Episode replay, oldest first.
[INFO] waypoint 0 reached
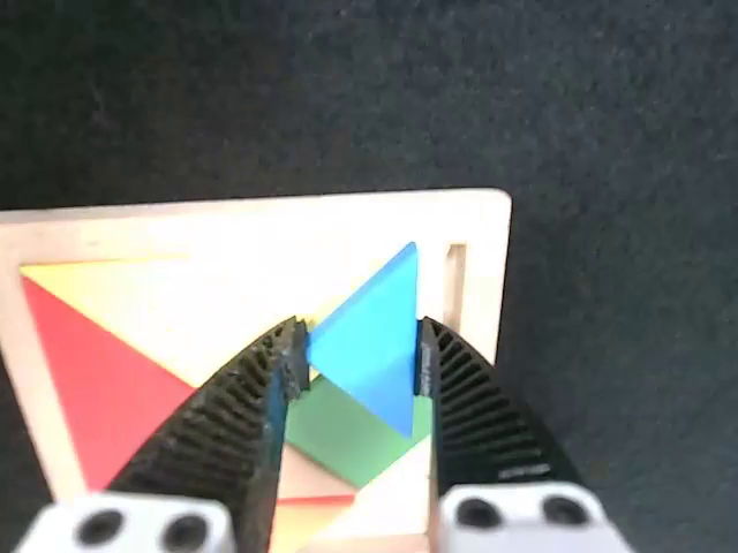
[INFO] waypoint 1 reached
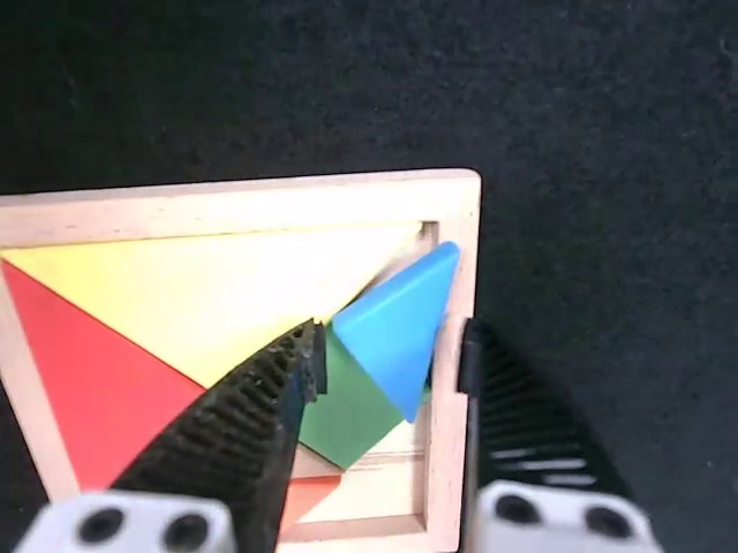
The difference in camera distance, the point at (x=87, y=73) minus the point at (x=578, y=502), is 3.7 cm.
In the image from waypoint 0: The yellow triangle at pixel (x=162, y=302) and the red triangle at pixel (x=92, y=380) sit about 2.9 cm from each other.
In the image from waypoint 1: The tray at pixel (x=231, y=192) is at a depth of 12.2 cm.
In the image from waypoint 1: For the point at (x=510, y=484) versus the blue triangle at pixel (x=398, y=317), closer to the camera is the point at (x=510, y=484).
